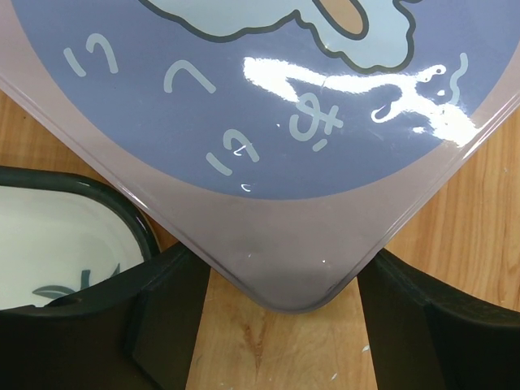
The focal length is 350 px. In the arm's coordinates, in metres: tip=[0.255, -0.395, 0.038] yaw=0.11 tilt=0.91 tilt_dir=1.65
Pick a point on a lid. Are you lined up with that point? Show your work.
Lid: pixel (279, 119)
Where the gripper would land, going straight down: (283, 242)
Offset right in the image: about -0.002 m
Offset up in the image: about 0.043 m
Image right, in the arm's axes = (cos(yaw), sin(yaw)) = (cos(0.11), sin(0.11)) = (0.994, 0.110)
Image up, in the arm's axes = (-sin(yaw), cos(yaw)) = (-0.110, 0.994)
Move = offset right * image right + offset up * image up = -0.002 * (0.994, 0.110) + 0.043 * (-0.110, 0.994) = (-0.007, 0.043) m
Goal = tip + move = (0.255, -0.395) + (-0.007, 0.043) = (0.248, -0.352) m
Length of the move = sqrt((-0.007)^2 + 0.043^2) = 0.044 m
Lined up (within 0.02 m)? 0.044 >= 0.02, so no
